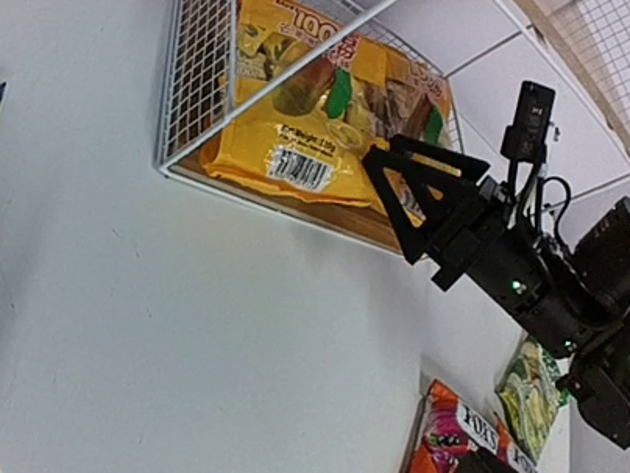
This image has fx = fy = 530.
I want to know how far the surface at (2,172) is from the camera. [inches] Leave out the unit.
10.6

how far the surface at (2,172) from the surface at (428,100)
[inches] Leave out the unit.
15.0

Guess how far the surface at (31,428) is from the lens. [inches] Leave out the unit.
9.5

What is the true 3D distance from the surface at (337,339) to the surface at (576,120)? [inches] Leave out the unit.
24.2

Which one is more distant from the lens: the surface at (576,120) or the surface at (428,100)?
surface at (576,120)

When you look at this picture and think about how far things are from the camera, which would you say is nearer, the surface at (267,172) or the surface at (337,339)?
surface at (267,172)

